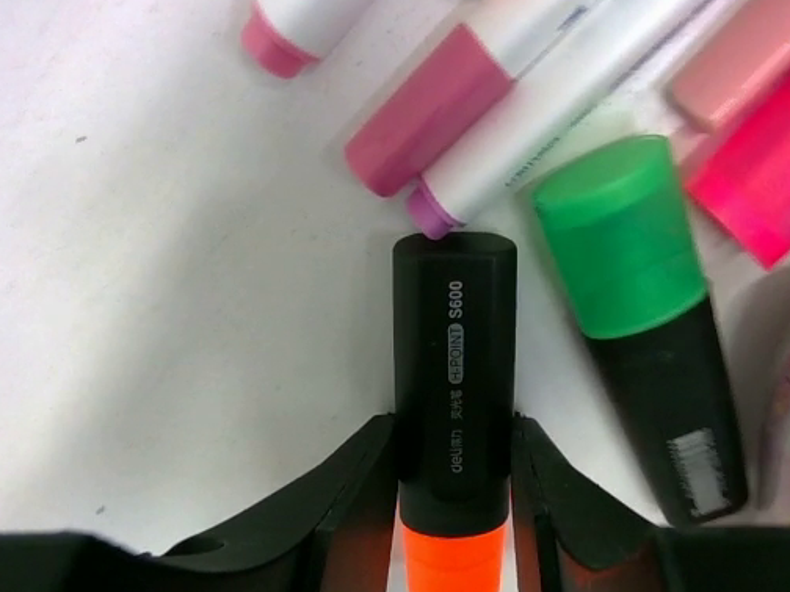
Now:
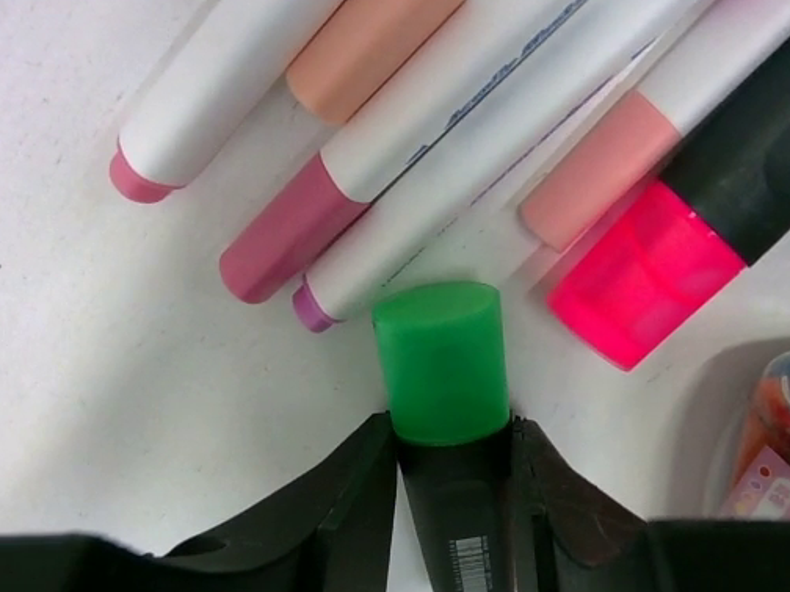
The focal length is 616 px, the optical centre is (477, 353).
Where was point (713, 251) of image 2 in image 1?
out of view
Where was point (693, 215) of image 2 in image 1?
out of view
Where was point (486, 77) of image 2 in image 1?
out of view
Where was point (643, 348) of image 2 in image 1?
[789, 239]
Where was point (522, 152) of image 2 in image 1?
[682, 14]
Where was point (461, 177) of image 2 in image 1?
[614, 44]
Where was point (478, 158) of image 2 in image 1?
[635, 21]
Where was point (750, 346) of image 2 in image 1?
out of view
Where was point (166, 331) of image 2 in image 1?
[284, 229]
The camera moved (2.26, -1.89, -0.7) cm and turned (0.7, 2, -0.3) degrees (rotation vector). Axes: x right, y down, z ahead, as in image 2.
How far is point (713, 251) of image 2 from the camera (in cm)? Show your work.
In image 1: out of view, so can't triangulate
Estimated depth: about 11.3 cm
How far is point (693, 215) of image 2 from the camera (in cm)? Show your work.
In image 1: out of view, so can't triangulate
Estimated depth: about 11.1 cm
